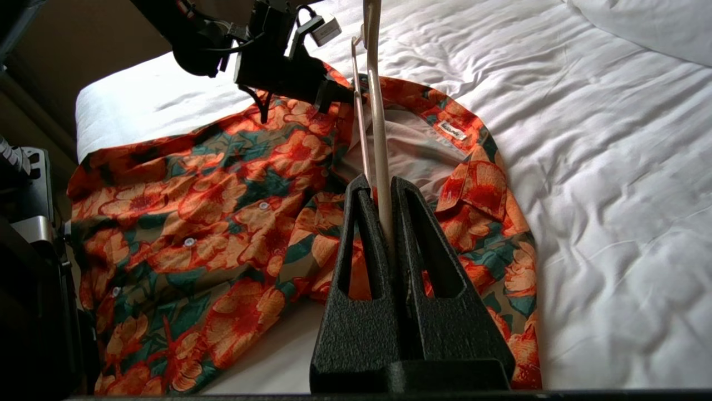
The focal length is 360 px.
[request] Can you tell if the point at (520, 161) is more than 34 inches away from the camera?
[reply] no
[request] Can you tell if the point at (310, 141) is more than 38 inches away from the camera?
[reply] no
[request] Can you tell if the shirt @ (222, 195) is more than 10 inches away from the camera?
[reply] yes
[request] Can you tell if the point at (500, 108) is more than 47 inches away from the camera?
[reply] no
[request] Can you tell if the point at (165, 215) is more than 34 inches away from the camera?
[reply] no
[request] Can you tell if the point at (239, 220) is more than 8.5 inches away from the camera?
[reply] yes
